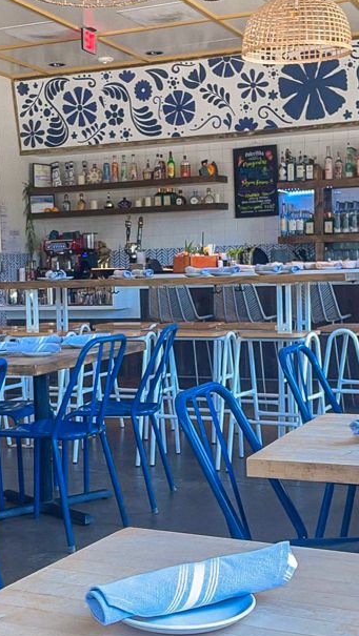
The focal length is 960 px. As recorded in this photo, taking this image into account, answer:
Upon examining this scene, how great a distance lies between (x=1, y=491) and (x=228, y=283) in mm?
2577

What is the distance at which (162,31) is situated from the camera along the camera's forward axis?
877 cm

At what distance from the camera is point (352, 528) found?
14.0 ft

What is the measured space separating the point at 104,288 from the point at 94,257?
1886 millimetres

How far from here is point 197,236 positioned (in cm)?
1089

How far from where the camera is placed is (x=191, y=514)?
470 centimetres

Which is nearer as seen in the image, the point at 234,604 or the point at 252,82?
the point at 234,604

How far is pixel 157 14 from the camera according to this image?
8.15 metres

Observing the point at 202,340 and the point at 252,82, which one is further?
the point at 252,82

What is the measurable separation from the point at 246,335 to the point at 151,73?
17.2 ft

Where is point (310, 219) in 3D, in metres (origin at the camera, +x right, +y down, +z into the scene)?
(1.39, -1.06, 10.29)

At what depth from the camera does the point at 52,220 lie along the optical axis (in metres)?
11.5

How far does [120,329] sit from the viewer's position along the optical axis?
679 cm

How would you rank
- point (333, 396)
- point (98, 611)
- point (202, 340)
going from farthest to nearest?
point (202, 340)
point (333, 396)
point (98, 611)

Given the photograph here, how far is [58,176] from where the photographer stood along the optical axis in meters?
11.3

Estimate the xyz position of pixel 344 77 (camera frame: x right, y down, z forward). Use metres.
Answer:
(1.70, -2.49, 9.94)

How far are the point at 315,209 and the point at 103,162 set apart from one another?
2.67 meters

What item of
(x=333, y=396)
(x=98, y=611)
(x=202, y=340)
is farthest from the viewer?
(x=202, y=340)

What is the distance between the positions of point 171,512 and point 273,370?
379 centimetres

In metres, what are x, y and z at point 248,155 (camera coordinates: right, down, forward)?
(0.76, -1.79, 10.55)

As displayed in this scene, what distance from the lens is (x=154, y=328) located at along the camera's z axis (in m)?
6.90

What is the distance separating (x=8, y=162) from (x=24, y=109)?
667 mm
